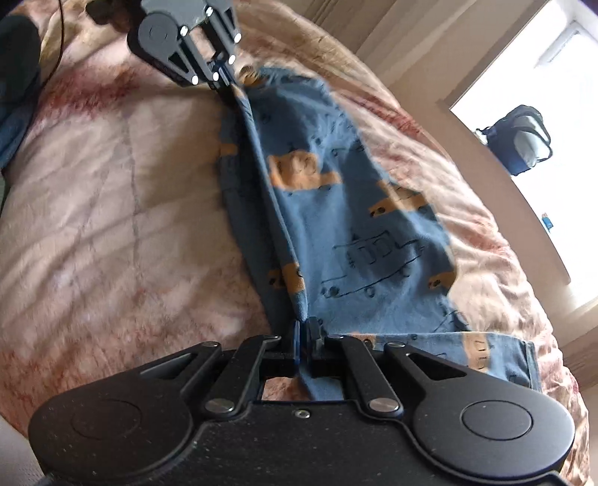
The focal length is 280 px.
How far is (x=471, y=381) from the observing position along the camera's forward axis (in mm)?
60

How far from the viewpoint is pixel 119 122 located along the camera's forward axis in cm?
18.8

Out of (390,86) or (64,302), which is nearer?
(64,302)

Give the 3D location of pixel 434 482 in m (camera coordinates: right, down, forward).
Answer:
(0.023, 0.039, 0.033)

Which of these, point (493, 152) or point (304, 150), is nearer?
point (304, 150)

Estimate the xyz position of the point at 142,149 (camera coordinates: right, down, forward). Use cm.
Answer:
(-13.2, -8.8, 19.0)

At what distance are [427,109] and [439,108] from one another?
0.253ft

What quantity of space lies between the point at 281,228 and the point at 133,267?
3.77 inches

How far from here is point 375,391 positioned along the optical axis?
62 millimetres

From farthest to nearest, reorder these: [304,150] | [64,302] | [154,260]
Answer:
[304,150] > [154,260] > [64,302]

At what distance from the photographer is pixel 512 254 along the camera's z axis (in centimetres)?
37.6

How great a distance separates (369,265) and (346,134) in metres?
0.157

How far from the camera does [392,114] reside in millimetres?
398

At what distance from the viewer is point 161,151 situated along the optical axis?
199 mm

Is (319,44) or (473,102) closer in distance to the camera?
(319,44)

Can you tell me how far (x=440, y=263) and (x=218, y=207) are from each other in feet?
0.634

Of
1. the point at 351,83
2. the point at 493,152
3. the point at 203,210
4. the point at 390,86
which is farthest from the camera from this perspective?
the point at 390,86

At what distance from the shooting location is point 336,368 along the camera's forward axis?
0.093 metres

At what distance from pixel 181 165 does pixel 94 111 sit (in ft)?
0.379

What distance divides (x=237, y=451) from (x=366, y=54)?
1.979 metres

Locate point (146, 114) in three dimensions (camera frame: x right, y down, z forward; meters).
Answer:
(-0.148, -0.134, 0.207)

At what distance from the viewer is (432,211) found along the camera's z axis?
268mm

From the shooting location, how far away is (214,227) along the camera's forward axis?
178 millimetres
